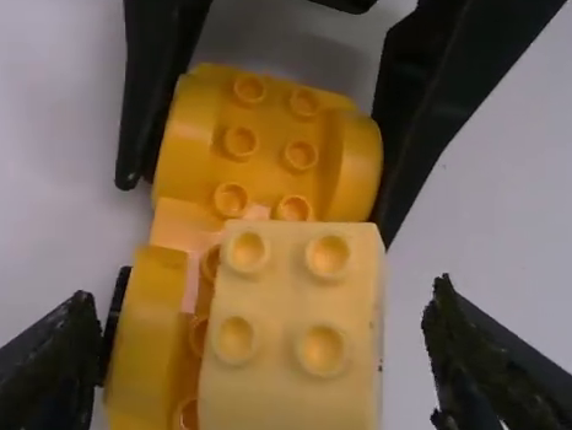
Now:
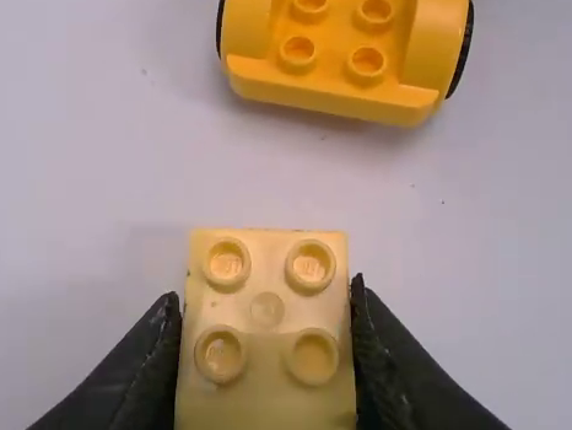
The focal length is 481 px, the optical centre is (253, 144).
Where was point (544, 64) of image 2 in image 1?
[412, 296]
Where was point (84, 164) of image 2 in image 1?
out of view
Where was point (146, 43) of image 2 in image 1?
out of view
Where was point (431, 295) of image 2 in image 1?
out of view
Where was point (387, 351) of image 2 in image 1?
on the gripper
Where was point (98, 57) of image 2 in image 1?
out of view
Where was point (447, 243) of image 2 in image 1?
out of view
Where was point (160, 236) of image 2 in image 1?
out of view
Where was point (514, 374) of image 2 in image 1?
out of view
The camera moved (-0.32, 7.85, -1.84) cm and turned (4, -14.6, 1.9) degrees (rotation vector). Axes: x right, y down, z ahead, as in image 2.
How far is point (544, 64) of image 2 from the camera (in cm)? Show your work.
In image 1: (412, 296)
Lens distortion: small
With the camera's turn undone = (412, 296) rotated by (-4, 14.6, -1.9) degrees = (578, 349)
Disparity in y = 349 - 64 = 285 px
Pixels from centre = 349 - 144 = 205 px
Depth = (focal length * move down - pixels from centre * move ahead) / disparity = (481 * 7.85 - 205 * (-1.84)) / 285 = (3775.85 - (-377.2)) / 285 = 4153.05 / 285 = 14.6 cm
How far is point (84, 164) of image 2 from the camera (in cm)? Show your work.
In image 1: out of view, so can't triangulate
Depth ≈ 12.6 cm
